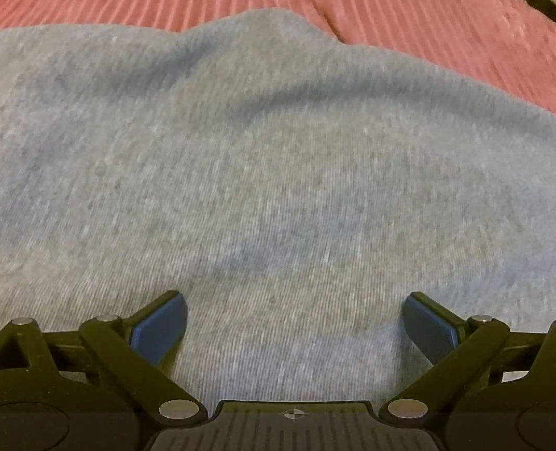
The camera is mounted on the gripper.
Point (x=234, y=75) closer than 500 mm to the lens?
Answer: Yes.
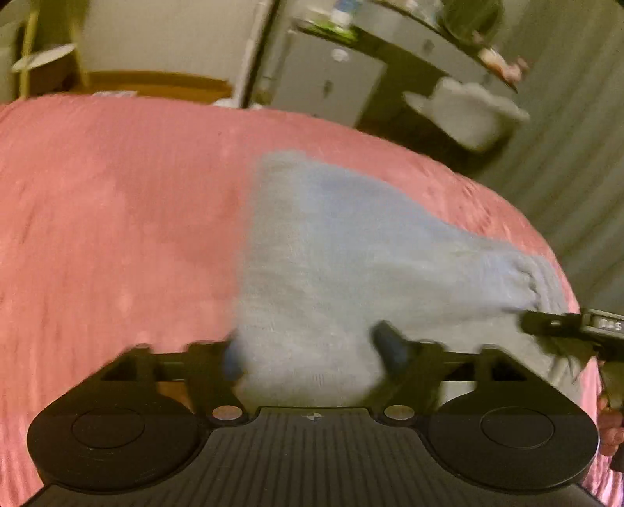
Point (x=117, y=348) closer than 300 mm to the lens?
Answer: Yes.
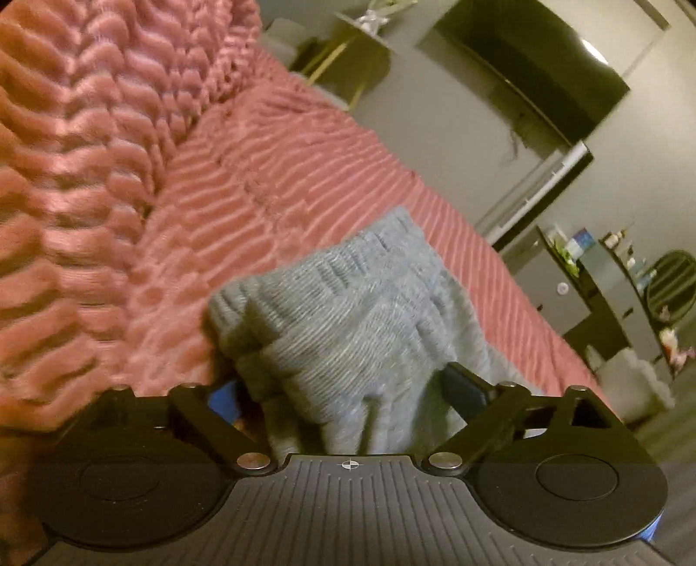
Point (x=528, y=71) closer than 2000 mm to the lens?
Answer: Yes.
